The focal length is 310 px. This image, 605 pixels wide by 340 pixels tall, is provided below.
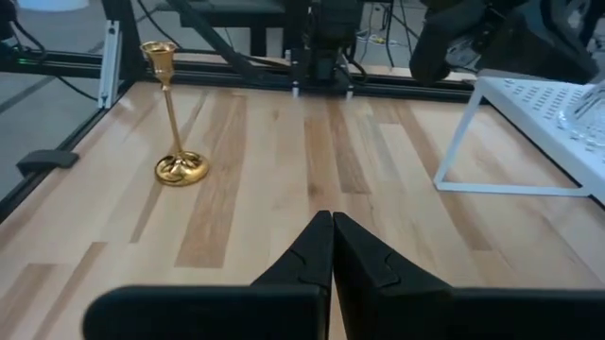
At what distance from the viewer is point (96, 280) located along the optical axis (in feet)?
0.89

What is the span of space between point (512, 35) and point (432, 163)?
0.780ft

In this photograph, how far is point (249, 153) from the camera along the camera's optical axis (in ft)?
1.43

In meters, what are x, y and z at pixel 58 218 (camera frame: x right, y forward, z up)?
(-0.256, 0.318, -0.048)

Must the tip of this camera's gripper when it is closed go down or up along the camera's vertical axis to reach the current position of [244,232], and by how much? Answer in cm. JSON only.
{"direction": "down", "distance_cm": 4.6}

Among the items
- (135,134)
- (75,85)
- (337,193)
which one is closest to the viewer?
(337,193)

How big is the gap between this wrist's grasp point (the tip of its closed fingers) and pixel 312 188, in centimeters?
28.3

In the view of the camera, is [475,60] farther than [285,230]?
No

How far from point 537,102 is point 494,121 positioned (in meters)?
0.34

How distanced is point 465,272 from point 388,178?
0.15m

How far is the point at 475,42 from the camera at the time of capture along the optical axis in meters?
0.25

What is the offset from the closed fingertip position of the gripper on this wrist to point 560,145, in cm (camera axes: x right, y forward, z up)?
(18.1, 11.8, 3.8)

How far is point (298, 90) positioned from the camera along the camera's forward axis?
0.59m

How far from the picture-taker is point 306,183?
15.64 inches

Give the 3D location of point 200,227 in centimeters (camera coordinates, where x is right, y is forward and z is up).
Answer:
(-10.9, 32.7, -5.8)

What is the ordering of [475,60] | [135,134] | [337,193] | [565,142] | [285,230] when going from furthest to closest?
[135,134], [337,193], [285,230], [475,60], [565,142]

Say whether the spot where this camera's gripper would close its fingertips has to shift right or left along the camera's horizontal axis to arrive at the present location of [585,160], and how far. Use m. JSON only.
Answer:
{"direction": "right", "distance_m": 0.185}

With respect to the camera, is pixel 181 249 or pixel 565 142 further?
pixel 181 249

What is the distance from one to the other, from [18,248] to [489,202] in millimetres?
525

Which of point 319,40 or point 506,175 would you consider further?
point 319,40

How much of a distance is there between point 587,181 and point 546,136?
0.159 feet

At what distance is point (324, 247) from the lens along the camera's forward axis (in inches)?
2.94

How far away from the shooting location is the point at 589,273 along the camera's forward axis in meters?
0.33

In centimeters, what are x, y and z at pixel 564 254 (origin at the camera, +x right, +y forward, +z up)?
(29.4, 34.2, -9.2)

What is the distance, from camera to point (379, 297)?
57 mm

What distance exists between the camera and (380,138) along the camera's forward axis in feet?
1.64

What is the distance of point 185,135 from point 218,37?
8.16 inches
